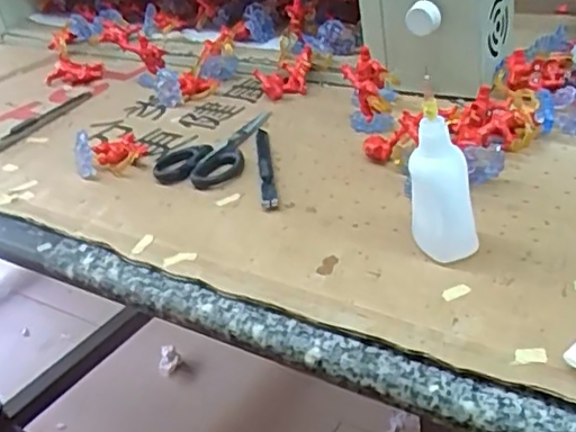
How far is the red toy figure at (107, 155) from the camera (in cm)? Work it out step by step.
Edge pixels: (74, 153), (148, 153)
Physical size ≈ 5.7 cm
Size in the image = 148 - 74 = 74 px
Focal length ≈ 670 px
Distance = focal length · physical size / size in the image = 670 · 5.7 / 74 = 51.6 cm
